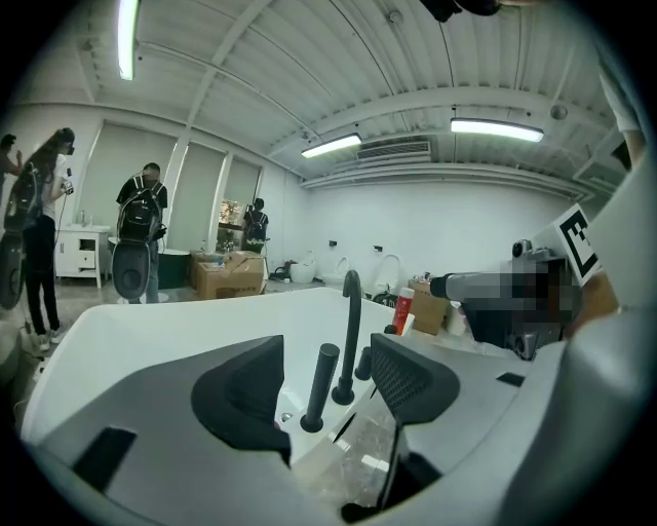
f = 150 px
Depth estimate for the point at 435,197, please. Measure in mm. 3057 mm
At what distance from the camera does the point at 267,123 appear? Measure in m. 2.492 m
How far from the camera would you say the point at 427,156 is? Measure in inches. 99.3 in
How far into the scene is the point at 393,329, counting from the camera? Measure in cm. 59.0 cm
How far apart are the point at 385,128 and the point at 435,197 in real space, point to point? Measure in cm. 186.0 cm
